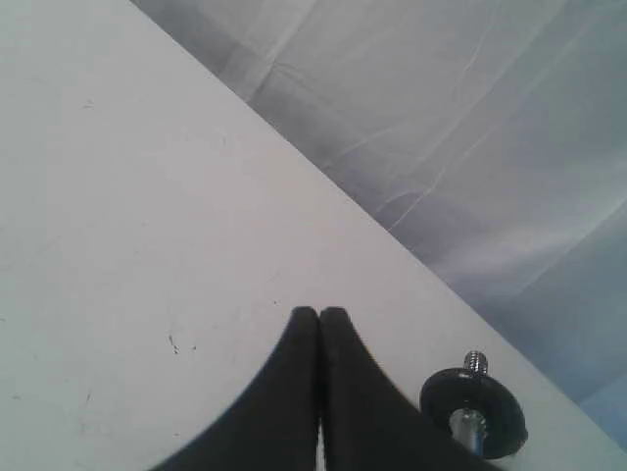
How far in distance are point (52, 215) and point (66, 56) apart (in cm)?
23.5

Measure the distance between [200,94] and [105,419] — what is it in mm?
497

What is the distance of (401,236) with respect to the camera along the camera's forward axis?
774 mm

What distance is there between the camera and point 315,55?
2.326ft

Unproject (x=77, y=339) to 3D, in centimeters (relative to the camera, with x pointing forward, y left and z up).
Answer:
(27.8, 13.3, -7.1)

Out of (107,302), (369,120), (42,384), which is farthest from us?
(369,120)

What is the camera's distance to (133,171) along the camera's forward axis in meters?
0.430

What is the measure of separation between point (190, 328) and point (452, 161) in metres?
0.490

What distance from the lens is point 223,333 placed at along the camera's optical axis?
361mm

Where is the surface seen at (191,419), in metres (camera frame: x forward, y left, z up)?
(0.291, 0.072, -0.123)

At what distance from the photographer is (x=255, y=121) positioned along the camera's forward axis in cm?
74.9

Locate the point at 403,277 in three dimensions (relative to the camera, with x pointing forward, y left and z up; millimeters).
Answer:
(716, -136, -94)

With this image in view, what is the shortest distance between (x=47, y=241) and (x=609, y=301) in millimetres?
702

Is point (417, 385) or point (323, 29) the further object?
point (323, 29)

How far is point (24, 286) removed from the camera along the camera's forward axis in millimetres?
279

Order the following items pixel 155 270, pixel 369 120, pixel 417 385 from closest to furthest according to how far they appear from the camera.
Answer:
pixel 155 270 < pixel 417 385 < pixel 369 120

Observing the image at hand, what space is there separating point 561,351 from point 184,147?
0.631 m

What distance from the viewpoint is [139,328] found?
0.312 meters

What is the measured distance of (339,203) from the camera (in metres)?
0.750

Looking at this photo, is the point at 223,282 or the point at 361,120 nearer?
the point at 223,282

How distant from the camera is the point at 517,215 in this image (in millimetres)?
697

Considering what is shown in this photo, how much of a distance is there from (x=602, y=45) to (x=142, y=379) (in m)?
0.622

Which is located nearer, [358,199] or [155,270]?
[155,270]
